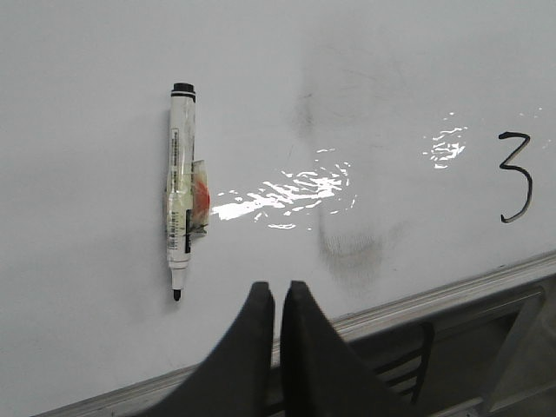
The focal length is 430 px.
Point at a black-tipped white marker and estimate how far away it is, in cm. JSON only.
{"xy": [181, 200], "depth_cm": 26.9}
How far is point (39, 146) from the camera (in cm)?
27.2
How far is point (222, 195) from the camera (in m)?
0.297
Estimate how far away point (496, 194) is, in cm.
34.3
